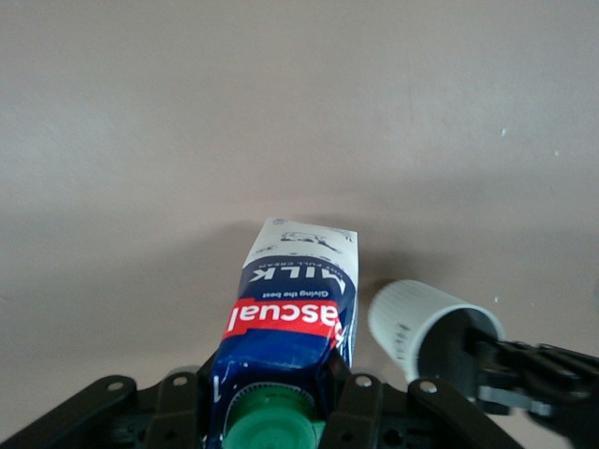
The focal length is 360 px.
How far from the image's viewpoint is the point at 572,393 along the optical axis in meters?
0.205

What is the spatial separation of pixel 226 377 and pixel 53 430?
4.9cm

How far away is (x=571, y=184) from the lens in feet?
1.288

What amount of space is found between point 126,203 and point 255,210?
0.124 meters

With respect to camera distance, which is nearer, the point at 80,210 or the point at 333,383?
the point at 333,383

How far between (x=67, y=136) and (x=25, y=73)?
2.40 inches

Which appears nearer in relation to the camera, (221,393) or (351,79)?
(221,393)

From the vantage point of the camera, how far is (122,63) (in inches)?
12.83

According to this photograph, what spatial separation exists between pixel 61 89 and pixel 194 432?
0.353 m

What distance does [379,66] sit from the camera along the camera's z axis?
350mm

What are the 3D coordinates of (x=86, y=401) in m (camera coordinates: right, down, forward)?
(-0.062, 0.050, 0.103)

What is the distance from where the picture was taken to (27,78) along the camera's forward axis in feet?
1.050

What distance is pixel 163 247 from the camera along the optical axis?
0.358 m

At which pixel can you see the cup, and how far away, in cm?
(412, 319), 29.1 cm

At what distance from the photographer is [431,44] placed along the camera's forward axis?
13.83 inches

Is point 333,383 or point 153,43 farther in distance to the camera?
point 153,43

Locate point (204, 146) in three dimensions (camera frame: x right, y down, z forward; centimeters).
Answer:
(-9.4, -7.8, 34.6)

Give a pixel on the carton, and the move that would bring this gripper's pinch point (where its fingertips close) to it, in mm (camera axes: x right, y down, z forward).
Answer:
[294,300], offset (7, -33, -17)

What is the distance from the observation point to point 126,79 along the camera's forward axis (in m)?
0.329
